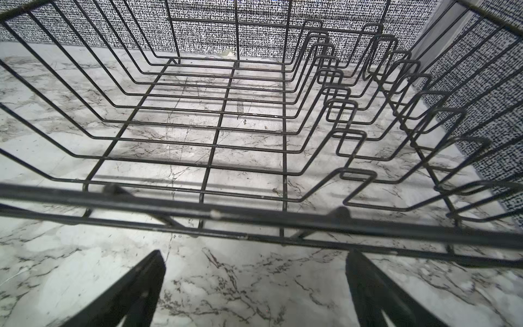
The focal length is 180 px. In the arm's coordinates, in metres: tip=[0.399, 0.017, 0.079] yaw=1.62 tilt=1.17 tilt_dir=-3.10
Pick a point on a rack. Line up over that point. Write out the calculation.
Rack: pixel (300, 128)
Spot straight below the gripper: (249, 282)
Offset right in the image ≈ 0.066 m
Offset up in the image ≈ 0.159 m
Image right, in the arm's axes = (cos(yaw), sin(yaw)) = (cos(1.62), sin(1.62)) = (-0.049, 0.999)
Image up, in the arm's axes = (-sin(yaw), cos(yaw)) = (-0.999, -0.049)
Move = offset right * image right + offset up * image up = 0.066 * (-0.049, 0.999) + 0.159 * (-0.999, -0.049) = (-0.162, 0.058) m
Goal = tip + move = (0.399, 0.017) + (-0.162, 0.058) = (0.237, 0.075) m
Length of the move = sqrt((-0.162)^2 + 0.058^2) = 0.172 m
Lined up before the move (within 0.02 m)? 0.172 >= 0.02, so no
